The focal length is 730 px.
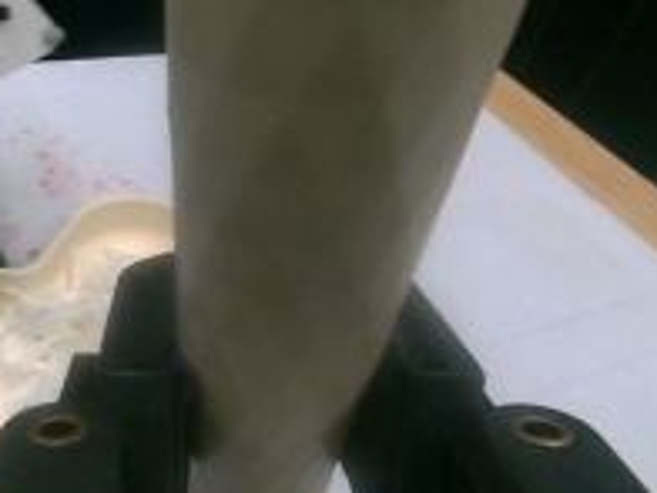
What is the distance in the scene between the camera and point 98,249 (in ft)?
1.022

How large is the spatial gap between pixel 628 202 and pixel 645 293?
4.92 inches

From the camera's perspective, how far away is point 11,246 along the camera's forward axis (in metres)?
0.304

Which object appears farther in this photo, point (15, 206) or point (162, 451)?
point (15, 206)

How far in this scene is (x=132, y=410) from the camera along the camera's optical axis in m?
0.075

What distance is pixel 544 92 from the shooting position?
1.516 m

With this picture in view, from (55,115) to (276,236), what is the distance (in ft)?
1.205

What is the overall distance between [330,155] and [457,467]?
4.1 centimetres

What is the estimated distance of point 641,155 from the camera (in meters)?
1.579

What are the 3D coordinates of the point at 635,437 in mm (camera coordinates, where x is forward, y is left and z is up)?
(329, -127, -82)

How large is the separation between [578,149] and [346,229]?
1.763 ft

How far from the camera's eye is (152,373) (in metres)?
0.075

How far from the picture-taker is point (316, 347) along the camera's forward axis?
7.3 centimetres

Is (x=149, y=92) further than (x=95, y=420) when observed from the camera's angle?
Yes

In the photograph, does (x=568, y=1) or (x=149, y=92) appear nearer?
(x=149, y=92)

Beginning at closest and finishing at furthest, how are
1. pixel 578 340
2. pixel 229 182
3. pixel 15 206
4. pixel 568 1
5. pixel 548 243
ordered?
pixel 229 182
pixel 15 206
pixel 578 340
pixel 548 243
pixel 568 1

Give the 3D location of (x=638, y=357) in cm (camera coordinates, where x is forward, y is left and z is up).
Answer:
(37.3, -14.4, -5.3)

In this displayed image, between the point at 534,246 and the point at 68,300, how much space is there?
25.7 cm

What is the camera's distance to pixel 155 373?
0.075 m

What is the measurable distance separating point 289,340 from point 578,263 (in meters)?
0.373

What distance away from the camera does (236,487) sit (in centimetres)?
9.2

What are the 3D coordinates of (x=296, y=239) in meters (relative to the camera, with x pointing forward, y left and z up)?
(0.063, 0.003, 0.001)

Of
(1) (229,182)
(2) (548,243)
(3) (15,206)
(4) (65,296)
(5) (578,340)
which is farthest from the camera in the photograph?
(2) (548,243)
